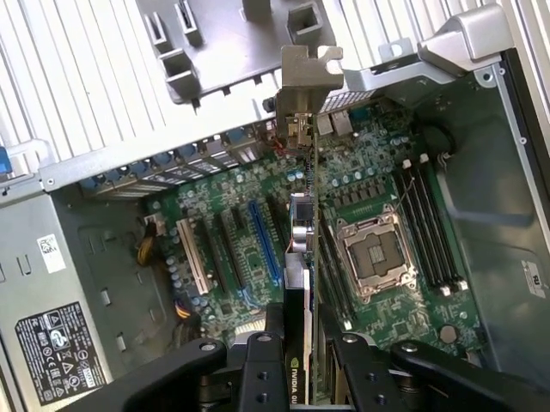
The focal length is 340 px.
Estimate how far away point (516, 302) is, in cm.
30.7
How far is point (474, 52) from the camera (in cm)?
23.0
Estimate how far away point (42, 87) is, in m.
0.40
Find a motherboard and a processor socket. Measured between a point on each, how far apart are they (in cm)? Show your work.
Motherboard: pixel (392, 274), depth ≈ 38.1 cm
Processor socket: pixel (373, 246), depth ≈ 38.0 cm
Gap across the image ≈ 3.8 cm
Depth gap = 38.1 - 38.0 = 0.1 cm
Distance = √(gap across the image² + depth gap²) = √(3.8² + 0.1²) = 3.8 cm
